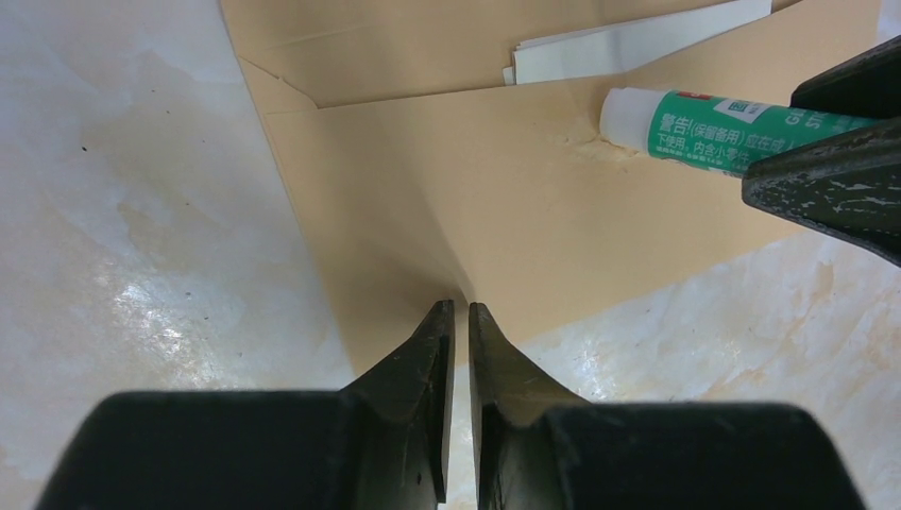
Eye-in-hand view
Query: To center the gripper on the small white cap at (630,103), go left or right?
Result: right
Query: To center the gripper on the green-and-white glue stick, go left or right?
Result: right
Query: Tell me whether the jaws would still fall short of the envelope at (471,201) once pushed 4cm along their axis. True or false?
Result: false
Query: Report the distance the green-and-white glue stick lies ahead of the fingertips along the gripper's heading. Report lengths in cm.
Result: 1.6cm
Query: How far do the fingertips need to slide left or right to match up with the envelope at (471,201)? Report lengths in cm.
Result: right by 0.4cm
